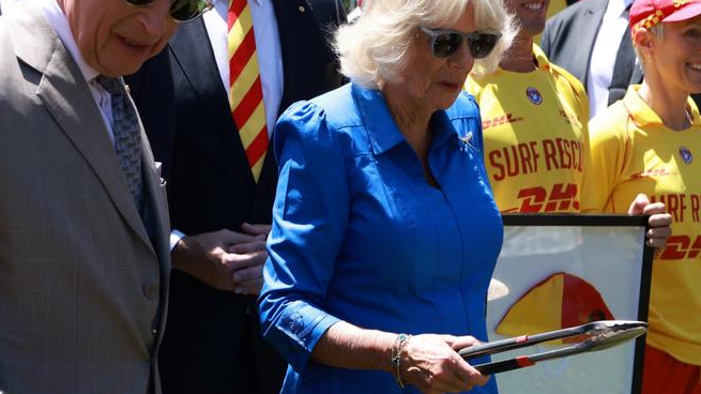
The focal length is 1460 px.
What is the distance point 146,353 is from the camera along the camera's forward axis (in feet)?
8.31

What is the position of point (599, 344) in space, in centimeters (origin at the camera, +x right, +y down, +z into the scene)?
(43, 25, 250)

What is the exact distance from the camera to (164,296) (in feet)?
8.54

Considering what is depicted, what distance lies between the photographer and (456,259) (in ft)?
9.89

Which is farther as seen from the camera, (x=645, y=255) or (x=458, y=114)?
(x=645, y=255)

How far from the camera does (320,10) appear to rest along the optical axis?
388cm

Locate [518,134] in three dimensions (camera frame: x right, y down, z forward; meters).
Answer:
(0.49, -0.18, 4.26)

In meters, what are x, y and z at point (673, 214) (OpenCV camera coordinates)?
(1.01, 0.05, 4.51)

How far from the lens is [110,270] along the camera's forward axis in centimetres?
244

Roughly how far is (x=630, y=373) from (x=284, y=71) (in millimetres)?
1279

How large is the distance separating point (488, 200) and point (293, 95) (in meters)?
0.75

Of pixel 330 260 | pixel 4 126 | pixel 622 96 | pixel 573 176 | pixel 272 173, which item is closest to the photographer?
pixel 4 126

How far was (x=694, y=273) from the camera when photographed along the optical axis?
454cm

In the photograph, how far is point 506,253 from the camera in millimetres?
3880

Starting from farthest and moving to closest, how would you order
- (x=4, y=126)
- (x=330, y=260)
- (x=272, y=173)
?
(x=272, y=173) > (x=330, y=260) > (x=4, y=126)

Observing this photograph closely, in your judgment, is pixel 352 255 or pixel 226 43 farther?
pixel 226 43

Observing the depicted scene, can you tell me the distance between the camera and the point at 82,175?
2.42m

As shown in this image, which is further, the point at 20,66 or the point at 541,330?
the point at 541,330

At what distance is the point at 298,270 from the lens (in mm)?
2964

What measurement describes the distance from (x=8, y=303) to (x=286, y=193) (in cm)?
78

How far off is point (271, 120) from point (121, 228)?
1239 mm

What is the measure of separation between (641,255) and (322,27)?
1.11 metres

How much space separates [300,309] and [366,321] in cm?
16
